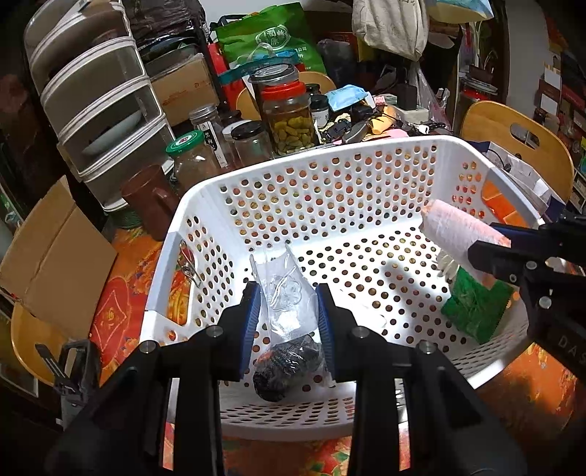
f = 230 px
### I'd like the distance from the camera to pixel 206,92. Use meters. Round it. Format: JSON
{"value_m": 0.65}

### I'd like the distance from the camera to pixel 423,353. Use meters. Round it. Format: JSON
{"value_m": 0.06}

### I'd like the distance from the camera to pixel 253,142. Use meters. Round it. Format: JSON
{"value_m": 0.34}

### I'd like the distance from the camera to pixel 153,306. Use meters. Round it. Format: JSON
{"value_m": 0.12}

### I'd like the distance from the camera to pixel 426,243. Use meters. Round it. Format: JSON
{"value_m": 0.23}

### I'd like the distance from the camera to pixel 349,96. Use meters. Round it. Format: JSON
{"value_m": 0.41}

